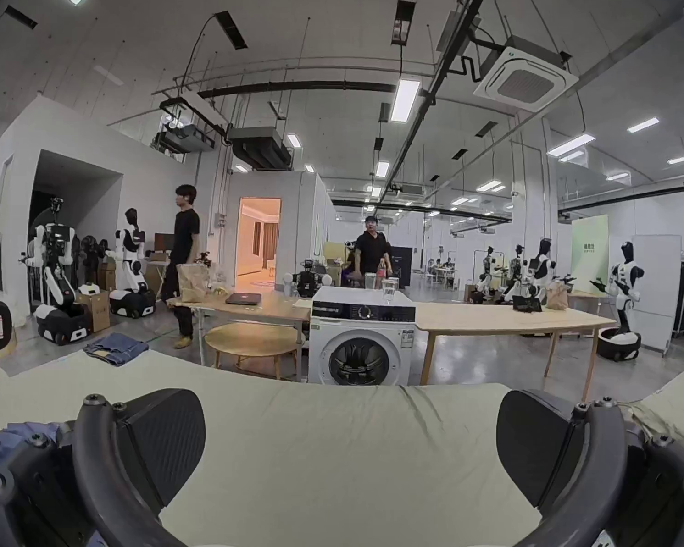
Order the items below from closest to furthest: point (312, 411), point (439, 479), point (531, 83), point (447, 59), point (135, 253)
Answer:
point (439, 479)
point (312, 411)
point (531, 83)
point (447, 59)
point (135, 253)

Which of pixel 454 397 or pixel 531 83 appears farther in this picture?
pixel 531 83

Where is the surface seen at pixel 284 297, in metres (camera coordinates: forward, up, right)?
(1.968, -0.188, -0.440)

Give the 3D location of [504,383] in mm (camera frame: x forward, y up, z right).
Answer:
(2069, -1085, 1568)

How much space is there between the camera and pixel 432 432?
687 mm

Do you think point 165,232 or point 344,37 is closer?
point 344,37

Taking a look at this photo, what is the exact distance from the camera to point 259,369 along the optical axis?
2.145 meters

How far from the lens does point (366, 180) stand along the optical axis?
8.675m

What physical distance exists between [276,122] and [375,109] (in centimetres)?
302.3

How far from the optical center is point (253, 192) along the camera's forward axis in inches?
243.62

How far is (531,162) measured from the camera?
500.1cm

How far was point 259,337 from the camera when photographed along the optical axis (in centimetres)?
191.0

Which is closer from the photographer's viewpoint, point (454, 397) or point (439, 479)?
point (439, 479)

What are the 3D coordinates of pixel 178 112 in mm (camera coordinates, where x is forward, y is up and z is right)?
(4007, 3269, -3414)

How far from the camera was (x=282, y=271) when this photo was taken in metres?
6.385

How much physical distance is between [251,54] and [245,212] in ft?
13.320

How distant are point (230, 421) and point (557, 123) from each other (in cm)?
841.0

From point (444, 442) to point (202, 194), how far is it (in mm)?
6527

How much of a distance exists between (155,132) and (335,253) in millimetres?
5700

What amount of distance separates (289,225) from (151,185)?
11.160 feet

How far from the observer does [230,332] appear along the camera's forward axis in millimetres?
1929

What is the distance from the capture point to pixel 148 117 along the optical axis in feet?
13.963

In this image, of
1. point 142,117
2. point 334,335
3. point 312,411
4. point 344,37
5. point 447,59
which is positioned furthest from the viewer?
point 142,117
